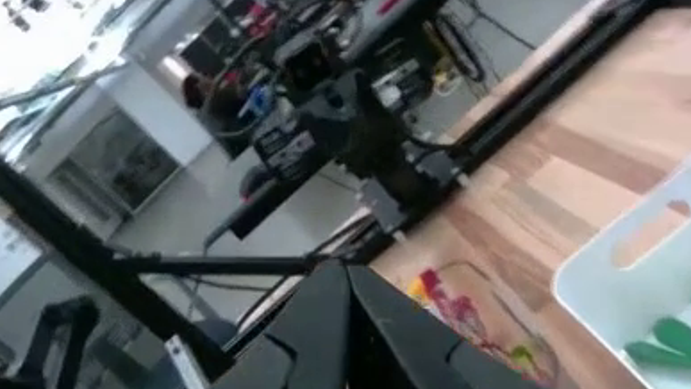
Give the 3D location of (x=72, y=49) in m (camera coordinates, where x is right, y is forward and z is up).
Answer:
(-2.073, 4.216, 1.105)

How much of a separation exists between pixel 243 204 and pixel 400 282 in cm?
65.1

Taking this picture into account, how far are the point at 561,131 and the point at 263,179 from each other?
2.394ft

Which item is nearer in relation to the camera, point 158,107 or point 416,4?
point 416,4

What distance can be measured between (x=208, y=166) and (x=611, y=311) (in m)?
4.59

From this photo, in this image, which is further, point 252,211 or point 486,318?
point 252,211

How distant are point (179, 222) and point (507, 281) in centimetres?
421.6

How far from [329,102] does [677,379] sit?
13.91 inches

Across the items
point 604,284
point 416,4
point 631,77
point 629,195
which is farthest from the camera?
point 416,4

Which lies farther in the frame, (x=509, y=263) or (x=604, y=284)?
(x=509, y=263)

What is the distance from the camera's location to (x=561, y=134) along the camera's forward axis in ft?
2.22

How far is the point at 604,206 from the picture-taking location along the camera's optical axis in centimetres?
53.5

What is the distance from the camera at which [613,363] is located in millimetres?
408

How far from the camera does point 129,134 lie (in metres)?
4.61

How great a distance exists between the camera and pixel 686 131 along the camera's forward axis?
533mm

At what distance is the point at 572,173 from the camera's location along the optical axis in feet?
1.99

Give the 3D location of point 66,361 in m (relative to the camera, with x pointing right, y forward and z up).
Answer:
(-0.410, 0.821, -0.246)

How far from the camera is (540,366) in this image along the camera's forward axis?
1.228 feet

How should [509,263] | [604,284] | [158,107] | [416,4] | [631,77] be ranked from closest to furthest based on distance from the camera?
[604,284], [509,263], [631,77], [416,4], [158,107]

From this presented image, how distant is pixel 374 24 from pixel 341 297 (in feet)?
4.06

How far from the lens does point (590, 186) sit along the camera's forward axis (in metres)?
0.57

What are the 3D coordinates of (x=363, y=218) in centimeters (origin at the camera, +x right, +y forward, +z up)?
(2.5, 88.6, -3.6)

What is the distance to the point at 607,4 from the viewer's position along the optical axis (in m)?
0.79
